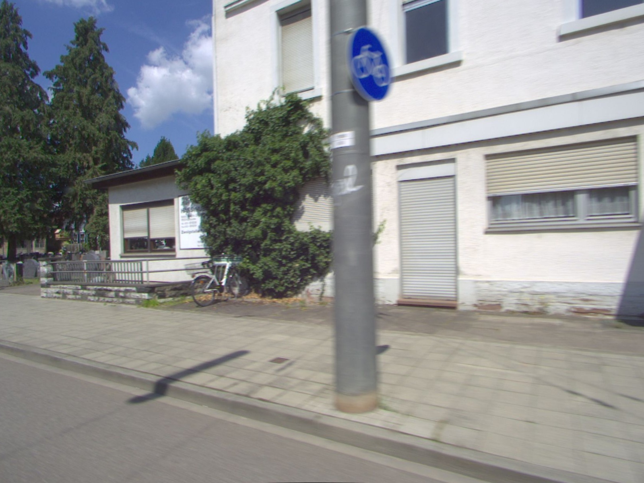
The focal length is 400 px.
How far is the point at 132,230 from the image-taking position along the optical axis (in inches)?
496

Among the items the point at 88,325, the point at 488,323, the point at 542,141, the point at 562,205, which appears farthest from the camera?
the point at 562,205

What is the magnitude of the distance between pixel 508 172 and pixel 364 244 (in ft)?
16.2

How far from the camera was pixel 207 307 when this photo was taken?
8.61m

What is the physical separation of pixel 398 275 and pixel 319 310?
175 cm

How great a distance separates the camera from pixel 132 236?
41.3 ft

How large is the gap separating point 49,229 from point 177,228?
58.6 ft

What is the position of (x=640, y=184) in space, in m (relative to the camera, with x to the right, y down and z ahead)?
(4.87, -0.83, 6.16)

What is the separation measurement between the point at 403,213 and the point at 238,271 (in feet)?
13.9

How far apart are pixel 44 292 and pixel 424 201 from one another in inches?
435

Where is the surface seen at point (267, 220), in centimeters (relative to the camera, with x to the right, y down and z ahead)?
(-126, -47, 919)

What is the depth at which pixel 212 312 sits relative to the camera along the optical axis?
318 inches

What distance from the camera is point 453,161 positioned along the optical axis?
7547 mm

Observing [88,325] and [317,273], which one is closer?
[88,325]

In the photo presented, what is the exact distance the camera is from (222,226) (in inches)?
387

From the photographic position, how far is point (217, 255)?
10.0 m

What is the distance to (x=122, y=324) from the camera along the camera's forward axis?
717 centimetres

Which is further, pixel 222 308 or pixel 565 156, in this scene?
pixel 222 308

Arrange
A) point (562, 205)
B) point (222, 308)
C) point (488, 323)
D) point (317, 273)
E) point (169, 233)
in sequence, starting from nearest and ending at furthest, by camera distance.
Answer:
point (488, 323)
point (222, 308)
point (317, 273)
point (562, 205)
point (169, 233)

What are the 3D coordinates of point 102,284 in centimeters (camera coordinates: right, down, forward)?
(-565, 107, 1001)

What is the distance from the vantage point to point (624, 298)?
6.23m

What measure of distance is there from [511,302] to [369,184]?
494cm

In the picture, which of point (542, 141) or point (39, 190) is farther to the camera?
point (39, 190)
